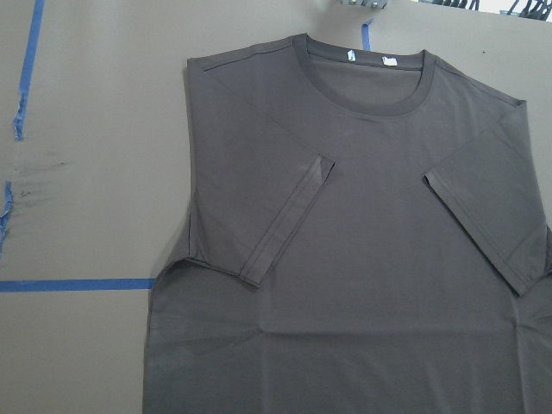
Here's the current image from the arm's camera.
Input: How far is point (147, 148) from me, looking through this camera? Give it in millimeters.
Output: 426 millimeters
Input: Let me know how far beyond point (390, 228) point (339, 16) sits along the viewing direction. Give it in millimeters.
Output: 91 millimeters
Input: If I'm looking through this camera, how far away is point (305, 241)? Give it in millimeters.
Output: 426 millimeters
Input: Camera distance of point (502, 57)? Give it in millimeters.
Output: 583 millimeters
